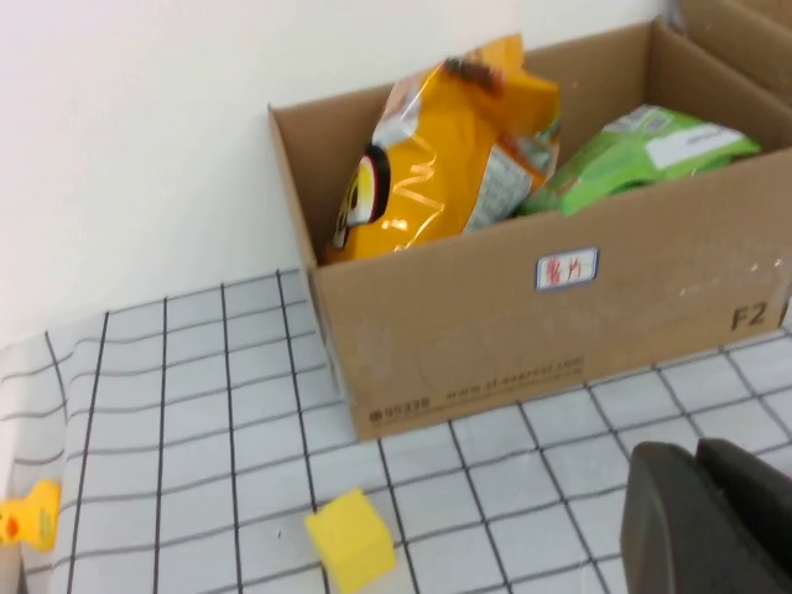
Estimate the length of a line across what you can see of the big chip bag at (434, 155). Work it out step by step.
Real size ≈ 14.2 cm
Edges: (348, 189), (558, 107)
Apparent size = √((558 − 348)² + (189 − 107)²) = 225 px
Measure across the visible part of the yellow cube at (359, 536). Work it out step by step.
Real size ≈ 3.8 cm
Edges: (320, 559), (382, 523)
Apparent size = √((382 − 320)² + (559 − 523)²) = 72 px
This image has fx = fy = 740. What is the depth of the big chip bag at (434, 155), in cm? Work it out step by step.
Depth = focal length × real size ÷ apparent size = 740 × 14.2 ÷ 225 = 46.7 cm
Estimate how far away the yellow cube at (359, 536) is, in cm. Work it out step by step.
Depth = focal length × real size ÷ apparent size = 740 × 3.8 ÷ 72 = 39.1 cm
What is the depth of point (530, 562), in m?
0.422
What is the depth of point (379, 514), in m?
0.459
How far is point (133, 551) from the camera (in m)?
0.462
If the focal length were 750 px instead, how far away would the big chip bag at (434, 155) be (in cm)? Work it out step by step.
Depth = focal length × real size ÷ apparent size = 750 × 14.2 ÷ 225 = 47.3 cm
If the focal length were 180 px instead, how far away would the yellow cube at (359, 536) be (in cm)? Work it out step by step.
Depth = focal length × real size ÷ apparent size = 180 × 3.8 ÷ 72 = 9.5 cm
